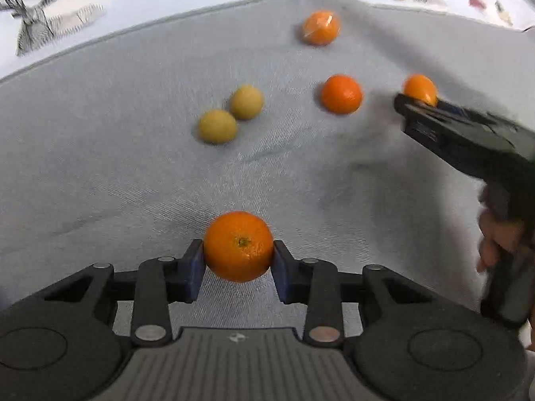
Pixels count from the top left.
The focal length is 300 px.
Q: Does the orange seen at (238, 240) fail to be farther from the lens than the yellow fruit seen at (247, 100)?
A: yes
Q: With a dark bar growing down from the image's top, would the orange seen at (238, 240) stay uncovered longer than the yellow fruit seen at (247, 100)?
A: yes
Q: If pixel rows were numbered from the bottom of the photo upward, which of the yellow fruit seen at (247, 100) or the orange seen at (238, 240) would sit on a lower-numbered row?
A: the orange
